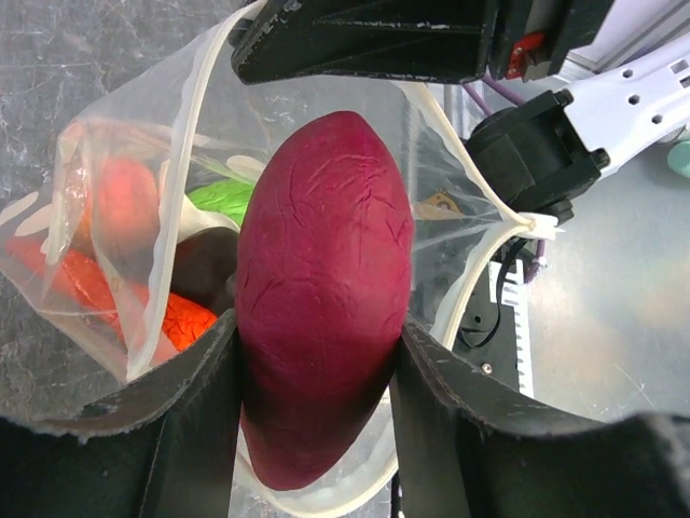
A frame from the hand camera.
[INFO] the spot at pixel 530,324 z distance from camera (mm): 439
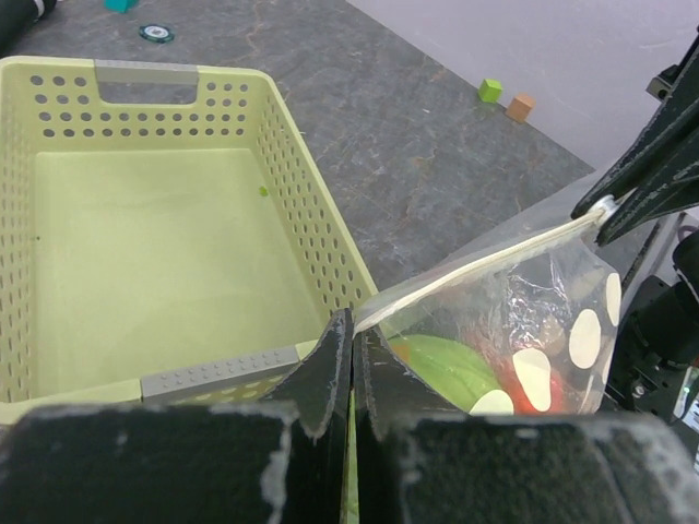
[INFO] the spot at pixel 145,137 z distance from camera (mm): 434
